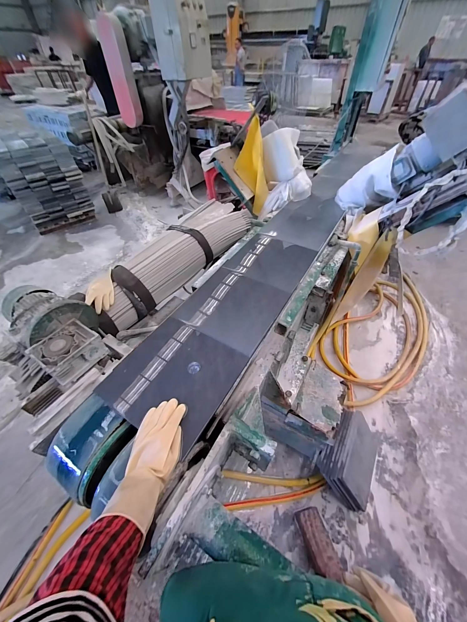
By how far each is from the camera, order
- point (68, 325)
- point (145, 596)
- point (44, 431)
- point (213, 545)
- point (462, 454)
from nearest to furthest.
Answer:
point (213, 545), point (44, 431), point (68, 325), point (145, 596), point (462, 454)

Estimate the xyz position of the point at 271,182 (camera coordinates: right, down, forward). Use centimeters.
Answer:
(21.8, -73.4, 135.0)

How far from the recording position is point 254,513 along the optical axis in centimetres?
104.0

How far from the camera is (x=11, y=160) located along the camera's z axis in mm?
1799

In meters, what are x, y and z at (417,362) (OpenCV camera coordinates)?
(1.191, 0.335, 1.538)

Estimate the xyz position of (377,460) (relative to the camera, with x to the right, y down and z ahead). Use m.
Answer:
(0.715, 0.740, 1.176)

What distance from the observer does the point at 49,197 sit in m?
2.130

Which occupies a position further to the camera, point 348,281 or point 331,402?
point 348,281

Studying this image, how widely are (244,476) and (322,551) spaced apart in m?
0.384

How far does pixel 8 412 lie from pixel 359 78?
9.760 feet

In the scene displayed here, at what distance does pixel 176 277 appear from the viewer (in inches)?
43.86

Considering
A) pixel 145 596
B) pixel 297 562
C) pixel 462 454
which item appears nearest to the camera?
pixel 145 596

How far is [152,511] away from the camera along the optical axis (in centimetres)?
39.4

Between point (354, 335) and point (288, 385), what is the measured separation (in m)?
0.939

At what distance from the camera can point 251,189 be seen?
1.395m

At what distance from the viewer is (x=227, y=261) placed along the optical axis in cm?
98.9

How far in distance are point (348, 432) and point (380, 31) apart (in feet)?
7.552

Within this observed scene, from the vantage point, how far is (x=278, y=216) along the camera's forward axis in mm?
1274

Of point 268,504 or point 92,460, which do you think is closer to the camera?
point 92,460

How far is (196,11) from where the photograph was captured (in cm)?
167.2

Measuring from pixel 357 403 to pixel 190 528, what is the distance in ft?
3.852

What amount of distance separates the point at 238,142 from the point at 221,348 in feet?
4.033

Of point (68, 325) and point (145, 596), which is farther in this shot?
point (145, 596)
